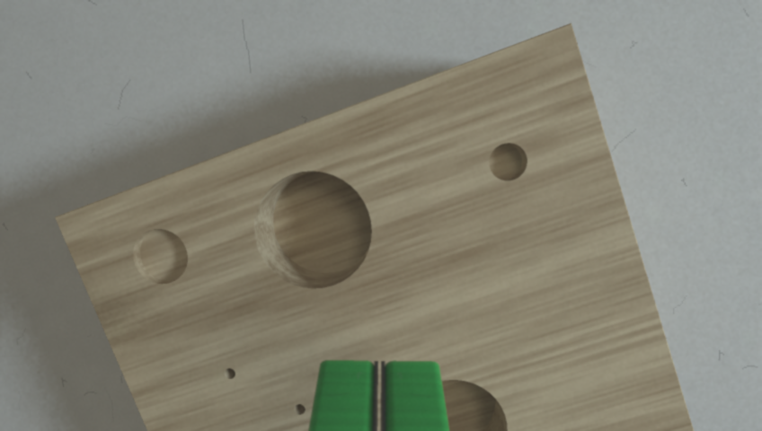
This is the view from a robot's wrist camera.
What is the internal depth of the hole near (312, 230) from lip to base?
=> 24mm.
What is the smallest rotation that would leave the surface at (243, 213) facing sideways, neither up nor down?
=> 90°.
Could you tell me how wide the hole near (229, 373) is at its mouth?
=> 5mm.
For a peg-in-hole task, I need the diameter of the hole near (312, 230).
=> 46mm.
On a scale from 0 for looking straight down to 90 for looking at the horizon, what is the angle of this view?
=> 7°.
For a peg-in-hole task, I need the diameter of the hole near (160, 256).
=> 22mm.
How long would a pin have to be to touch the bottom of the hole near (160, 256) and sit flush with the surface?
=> 4mm.
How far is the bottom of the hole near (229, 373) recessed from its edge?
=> 6mm.
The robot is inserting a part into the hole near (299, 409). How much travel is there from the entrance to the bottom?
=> 6mm.
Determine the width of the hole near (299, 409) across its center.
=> 5mm.
